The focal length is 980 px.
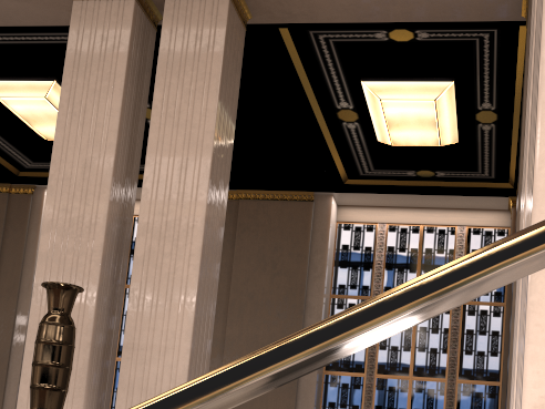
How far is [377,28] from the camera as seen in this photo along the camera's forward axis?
37.5 ft

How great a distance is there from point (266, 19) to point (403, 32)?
1.59 metres

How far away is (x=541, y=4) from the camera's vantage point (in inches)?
112

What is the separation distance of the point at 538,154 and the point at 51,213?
8.12 m

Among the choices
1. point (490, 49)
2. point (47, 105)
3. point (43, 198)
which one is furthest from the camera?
point (43, 198)

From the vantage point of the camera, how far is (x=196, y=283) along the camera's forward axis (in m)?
9.56

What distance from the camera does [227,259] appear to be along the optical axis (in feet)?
55.0

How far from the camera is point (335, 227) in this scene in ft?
56.1

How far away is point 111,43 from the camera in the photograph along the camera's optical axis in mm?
10591

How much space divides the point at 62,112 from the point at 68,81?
0.34 meters

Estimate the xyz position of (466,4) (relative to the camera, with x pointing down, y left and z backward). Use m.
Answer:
(-2.04, -2.01, -10.43)

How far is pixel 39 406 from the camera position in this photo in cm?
803

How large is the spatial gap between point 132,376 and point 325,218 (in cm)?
775

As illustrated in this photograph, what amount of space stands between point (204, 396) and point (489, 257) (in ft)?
2.00

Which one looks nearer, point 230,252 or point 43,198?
point 230,252

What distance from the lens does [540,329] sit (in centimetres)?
243

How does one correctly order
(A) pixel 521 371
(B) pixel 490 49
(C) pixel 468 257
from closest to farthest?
(C) pixel 468 257 < (A) pixel 521 371 < (B) pixel 490 49

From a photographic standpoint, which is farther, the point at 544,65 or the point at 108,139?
the point at 108,139

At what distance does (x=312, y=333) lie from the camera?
1872mm

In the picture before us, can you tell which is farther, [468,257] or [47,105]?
[47,105]

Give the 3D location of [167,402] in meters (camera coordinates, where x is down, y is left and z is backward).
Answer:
(0.39, 0.21, -1.89)

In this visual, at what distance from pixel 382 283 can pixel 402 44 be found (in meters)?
5.90

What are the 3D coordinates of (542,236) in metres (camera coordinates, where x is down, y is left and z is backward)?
(0.06, -0.51, -1.84)
